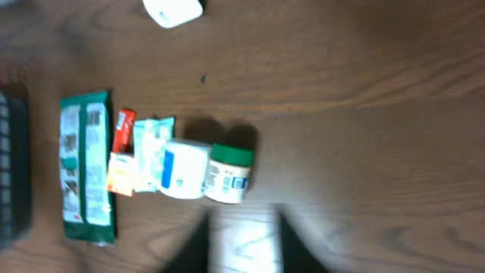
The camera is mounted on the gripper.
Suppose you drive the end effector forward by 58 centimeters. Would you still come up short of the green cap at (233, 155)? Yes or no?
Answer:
No.
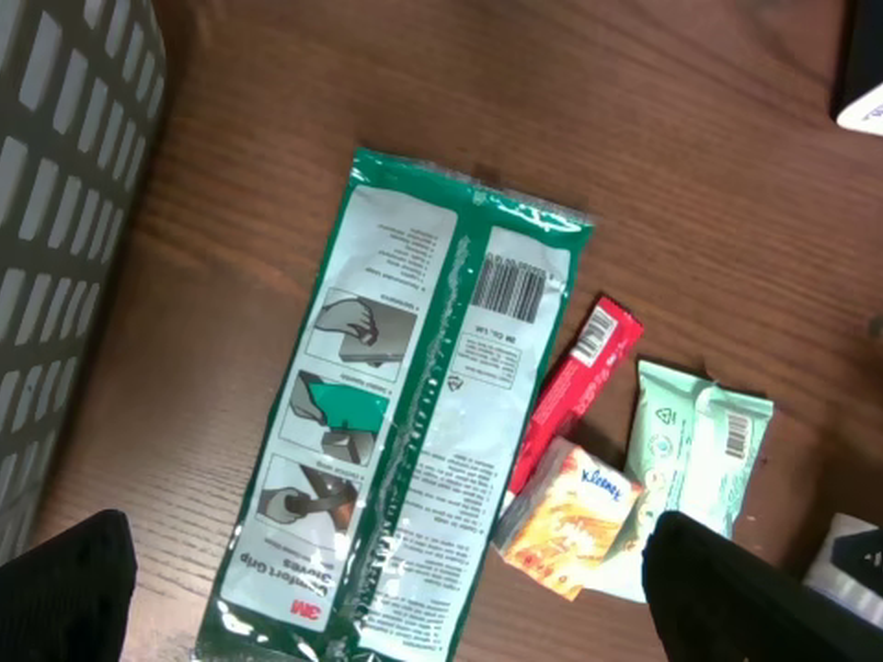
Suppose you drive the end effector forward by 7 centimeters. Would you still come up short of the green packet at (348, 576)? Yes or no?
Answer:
Yes.
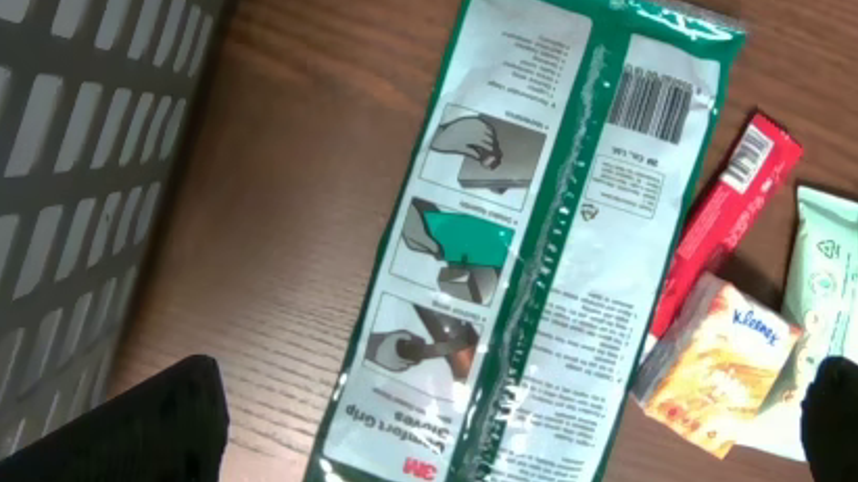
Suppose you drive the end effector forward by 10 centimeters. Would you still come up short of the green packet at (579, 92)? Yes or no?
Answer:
Yes.
